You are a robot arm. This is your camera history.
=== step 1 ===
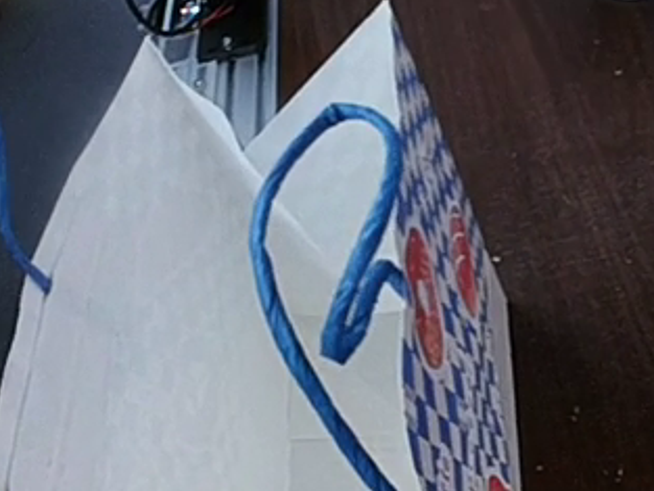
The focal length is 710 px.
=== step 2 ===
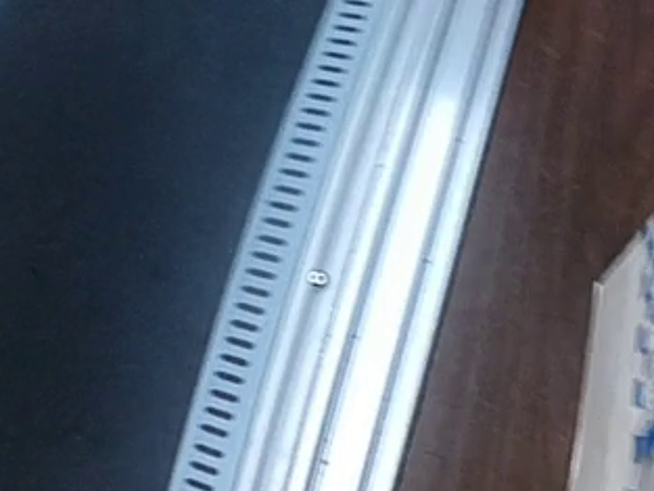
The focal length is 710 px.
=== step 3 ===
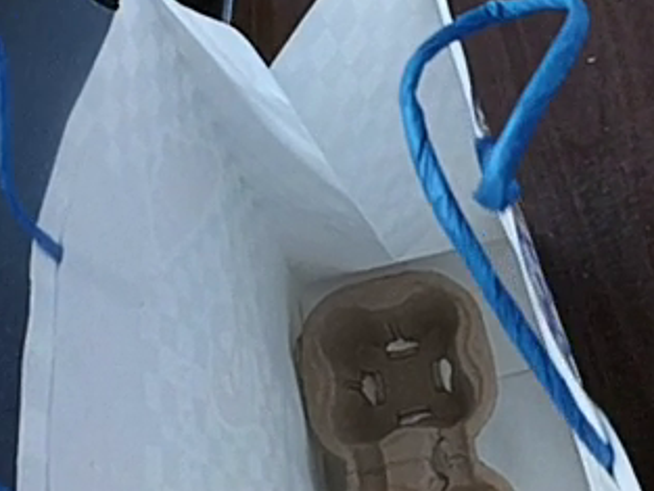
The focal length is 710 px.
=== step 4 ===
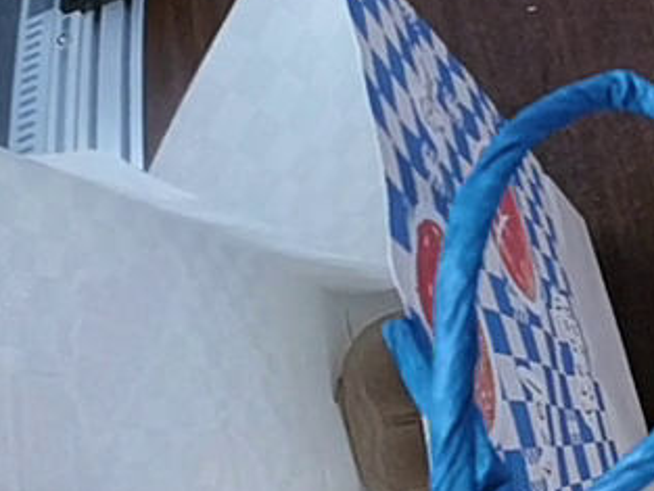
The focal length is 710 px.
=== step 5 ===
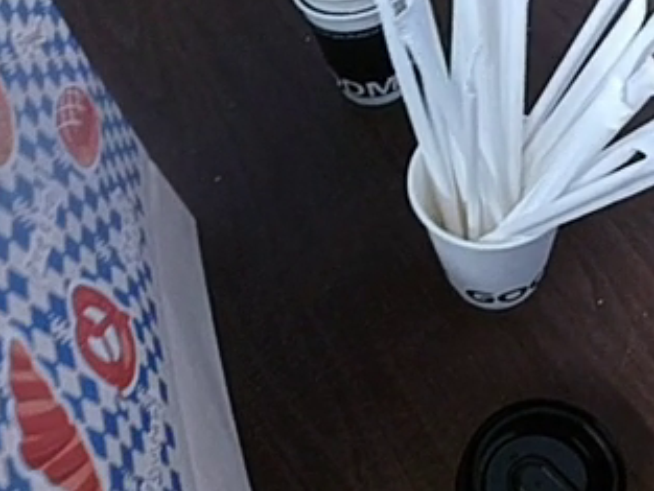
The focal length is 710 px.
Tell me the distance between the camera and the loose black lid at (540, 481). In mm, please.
358 millimeters
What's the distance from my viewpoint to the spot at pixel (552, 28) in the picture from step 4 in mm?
440 millimeters
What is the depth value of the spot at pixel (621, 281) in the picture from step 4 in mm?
387 millimeters
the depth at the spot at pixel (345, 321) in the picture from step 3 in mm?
411 millimeters
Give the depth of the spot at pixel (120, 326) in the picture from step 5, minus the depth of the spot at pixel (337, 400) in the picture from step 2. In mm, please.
-71 millimeters
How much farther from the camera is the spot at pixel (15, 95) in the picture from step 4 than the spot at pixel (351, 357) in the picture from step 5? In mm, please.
103 millimeters
